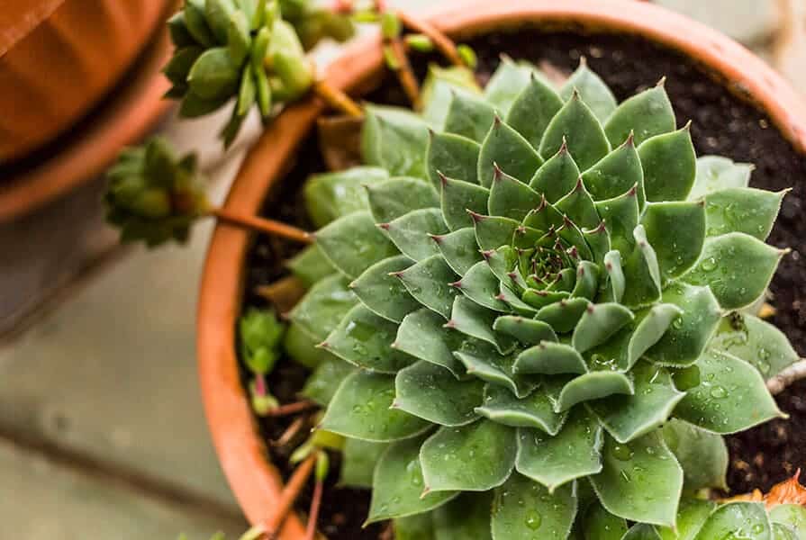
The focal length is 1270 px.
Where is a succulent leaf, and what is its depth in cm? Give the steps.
Location: (370, 410)
Edges: (332, 399), (428, 428)
Size in pixels = √((428 − 332)² + (428 − 399)²) = 100 px
True size ≈ 2.1 cm
Distance from the camera = focal length × true size ÷ size in pixels = 1270 × 2.1 ÷ 100 = 26.7 cm
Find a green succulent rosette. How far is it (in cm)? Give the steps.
Location: (154, 194)
Edges: (153, 138), (155, 246)
Size in pixels = √((155 − 153)² + (246 − 138)²) = 108 px
True size ≈ 2.7 cm
Distance from the camera = focal length × true size ÷ size in pixels = 1270 × 2.7 ÷ 108 = 31.8 cm
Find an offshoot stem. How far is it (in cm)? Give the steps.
Location: (261, 225)
Edges: (207, 211), (312, 238)
Size in pixels = √((312 − 207)² + (238 − 211)²) = 108 px
True size ≈ 2.7 cm
Distance from the camera = focal length × true size ÷ size in pixels = 1270 × 2.7 ÷ 108 = 31.8 cm
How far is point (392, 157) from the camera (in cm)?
28.6
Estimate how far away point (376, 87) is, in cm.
32.4
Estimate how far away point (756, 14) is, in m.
0.391
